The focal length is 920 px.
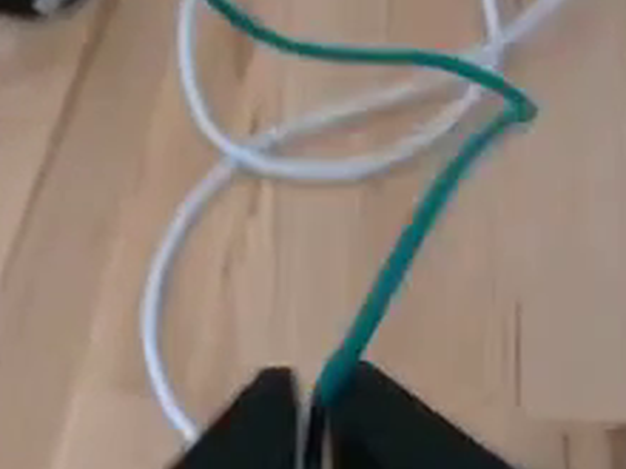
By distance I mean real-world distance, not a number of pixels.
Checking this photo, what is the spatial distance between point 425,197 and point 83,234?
12.6 centimetres

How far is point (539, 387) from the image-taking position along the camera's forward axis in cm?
27.1

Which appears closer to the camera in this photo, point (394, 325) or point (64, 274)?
point (394, 325)

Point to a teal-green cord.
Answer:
[337,356]

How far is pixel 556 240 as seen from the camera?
11.67 inches

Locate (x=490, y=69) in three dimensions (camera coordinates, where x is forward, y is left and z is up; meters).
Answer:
(0.335, -0.062, 0.059)

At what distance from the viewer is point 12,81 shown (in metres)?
0.392

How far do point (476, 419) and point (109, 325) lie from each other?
0.127 meters

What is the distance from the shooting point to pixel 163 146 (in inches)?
13.89

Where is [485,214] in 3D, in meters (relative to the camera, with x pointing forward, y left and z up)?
(0.307, -0.055, 0.006)

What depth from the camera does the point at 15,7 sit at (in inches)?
15.61

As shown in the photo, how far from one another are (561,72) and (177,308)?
157mm

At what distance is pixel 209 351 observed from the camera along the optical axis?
0.984 feet

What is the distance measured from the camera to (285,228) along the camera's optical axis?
0.320 meters

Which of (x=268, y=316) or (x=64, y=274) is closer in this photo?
(x=268, y=316)

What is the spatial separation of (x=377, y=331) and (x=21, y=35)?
0.226 meters

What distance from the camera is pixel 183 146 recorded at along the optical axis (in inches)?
13.81

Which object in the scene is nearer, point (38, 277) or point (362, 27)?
point (38, 277)
